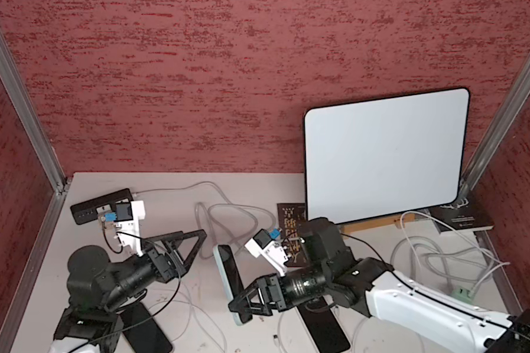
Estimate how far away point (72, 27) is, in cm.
92.7
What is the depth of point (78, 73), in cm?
101.0
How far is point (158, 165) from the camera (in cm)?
123.5
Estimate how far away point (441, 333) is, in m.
0.53
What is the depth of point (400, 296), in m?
0.58
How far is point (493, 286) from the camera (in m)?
1.03
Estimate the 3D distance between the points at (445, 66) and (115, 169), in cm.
90.6
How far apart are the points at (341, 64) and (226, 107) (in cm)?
29.4
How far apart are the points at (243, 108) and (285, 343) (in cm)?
58.1
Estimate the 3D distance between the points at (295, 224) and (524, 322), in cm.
67.4
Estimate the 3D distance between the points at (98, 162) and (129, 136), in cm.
13.6
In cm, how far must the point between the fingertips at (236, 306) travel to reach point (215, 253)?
10.5
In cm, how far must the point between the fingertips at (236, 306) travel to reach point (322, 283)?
16.7
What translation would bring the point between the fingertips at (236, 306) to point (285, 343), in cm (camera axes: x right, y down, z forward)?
10.4, 11.2, 15.2
